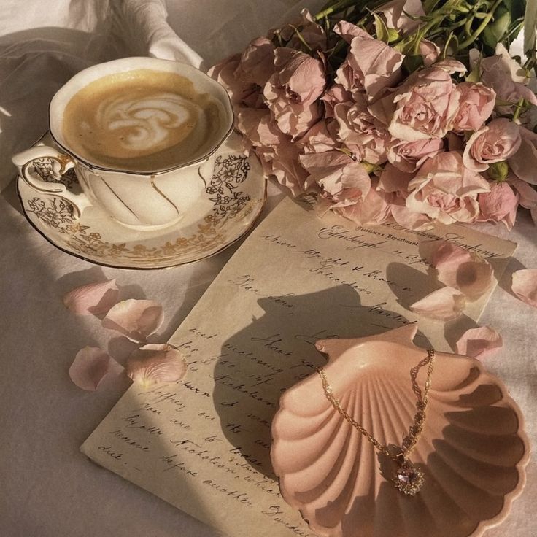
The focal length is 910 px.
From where this photo was taken, how far away is the gem pendant at (408, 478) (centimetres)? -> 43.1
Let me know the depth of the white saucer at (159, 245). [centimetres] -> 52.6
How far back from the lens is the pink rose at (295, 90) (centimetres)? -> 48.6
At what distance from the camera does the white teacup at (130, 182) appear (centimetres)? -> 48.9
Please compare pixel (113, 97) and pixel (47, 417) and say which is nearer to the camera. -> pixel (47, 417)
I'd like the distance from the camera to pixel (457, 106). [centimetres] -> 46.2
